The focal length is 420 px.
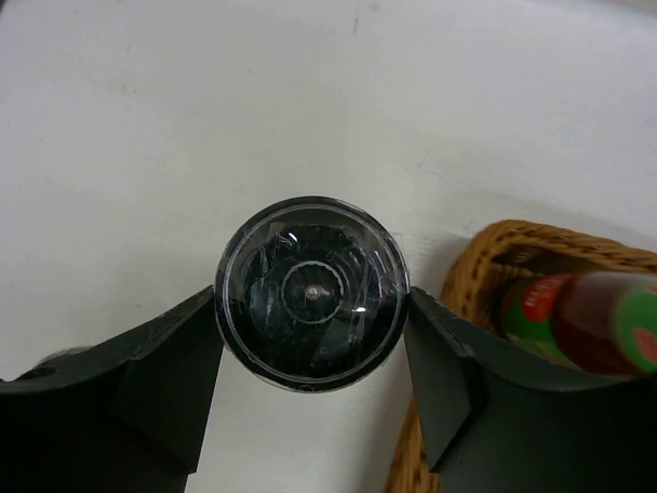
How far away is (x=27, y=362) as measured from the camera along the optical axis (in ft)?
1.000

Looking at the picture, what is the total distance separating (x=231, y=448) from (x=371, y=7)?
366 mm

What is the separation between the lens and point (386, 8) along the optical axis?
13.99 inches

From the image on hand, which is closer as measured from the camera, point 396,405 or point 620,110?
point 396,405

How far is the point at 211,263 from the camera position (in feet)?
1.044

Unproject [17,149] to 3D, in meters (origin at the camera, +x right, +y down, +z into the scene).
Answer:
(-0.248, -0.077, 0.332)

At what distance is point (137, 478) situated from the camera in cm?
8.0

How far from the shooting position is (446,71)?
13.62 inches

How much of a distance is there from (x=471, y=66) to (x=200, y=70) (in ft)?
0.733

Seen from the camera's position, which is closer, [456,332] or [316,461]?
[456,332]

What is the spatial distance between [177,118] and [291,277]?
0.847 feet

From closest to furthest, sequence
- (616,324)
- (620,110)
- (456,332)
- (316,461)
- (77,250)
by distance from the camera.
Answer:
(456,332), (616,324), (316,461), (77,250), (620,110)

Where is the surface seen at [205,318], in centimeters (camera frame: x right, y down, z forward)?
(-3.6, 2.1, 12.2)

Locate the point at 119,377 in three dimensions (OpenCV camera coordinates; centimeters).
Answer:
(-3.7, 2.3, 7.3)

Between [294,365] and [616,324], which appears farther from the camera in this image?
[616,324]

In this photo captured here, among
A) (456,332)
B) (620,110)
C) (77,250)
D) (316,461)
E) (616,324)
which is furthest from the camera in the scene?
(620,110)

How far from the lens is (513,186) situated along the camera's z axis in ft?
1.084

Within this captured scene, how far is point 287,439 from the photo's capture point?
0.298 metres

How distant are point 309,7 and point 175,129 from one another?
15.3 cm

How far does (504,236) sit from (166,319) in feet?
0.714

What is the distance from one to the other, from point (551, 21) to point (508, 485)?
0.401m

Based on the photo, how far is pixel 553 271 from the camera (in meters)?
0.289

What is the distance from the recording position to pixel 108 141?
33.4cm
